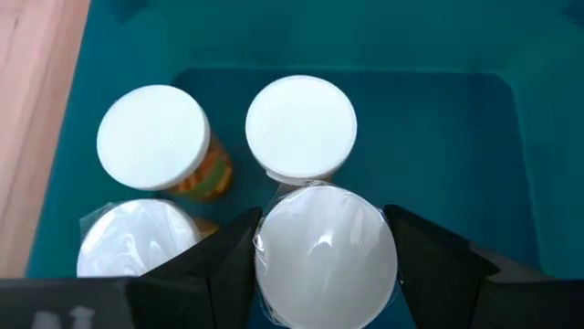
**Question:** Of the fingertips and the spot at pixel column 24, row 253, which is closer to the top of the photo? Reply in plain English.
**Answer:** The fingertips are nearer the top of the photo than the spot at pixel column 24, row 253.

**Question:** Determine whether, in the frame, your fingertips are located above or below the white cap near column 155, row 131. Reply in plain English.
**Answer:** In the frame, the fingertips are below the white cap near column 155, row 131.

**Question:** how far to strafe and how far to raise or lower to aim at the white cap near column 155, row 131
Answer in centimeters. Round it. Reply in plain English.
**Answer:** 7 cm to the left and 3 cm up to line up with the white cap near column 155, row 131.

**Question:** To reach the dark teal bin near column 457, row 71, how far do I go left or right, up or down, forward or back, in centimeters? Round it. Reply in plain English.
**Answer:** Roughly 10 cm to the right, 5 cm up and 12 cm forward.

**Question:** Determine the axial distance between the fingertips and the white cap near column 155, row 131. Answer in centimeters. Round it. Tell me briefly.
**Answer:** Still 2 cm.

